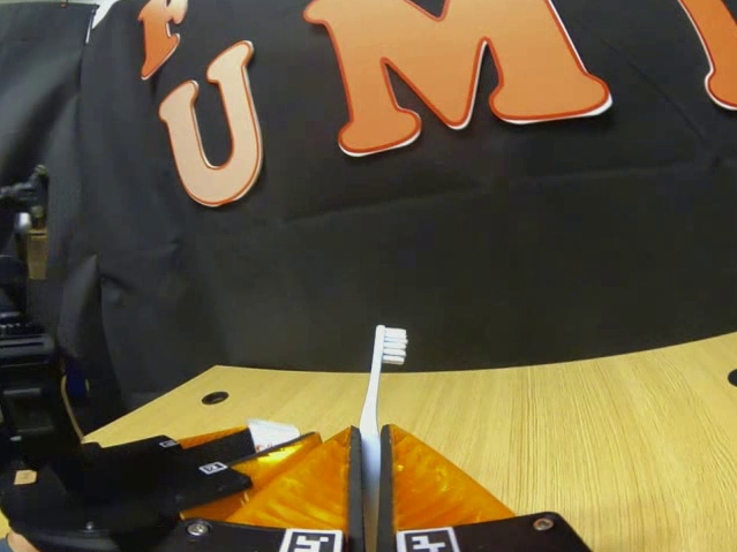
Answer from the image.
What's the camera depth reading for pixel [207, 320], in cm? Tell me briefly.
About 76.3 centimetres.
I want to know how far pixel [316, 98] is from pixel [207, 320]. (Unit: cm) Tell me briefly.
Looks like 57.4 centimetres.
How far into the scene is pixel [224, 373], counting from the camera, in cm? Tell me briefly.
Around 75.7 centimetres.
What's the depth to pixel [316, 98], in cm? Tell me briefly.
Around 48.6 centimetres.
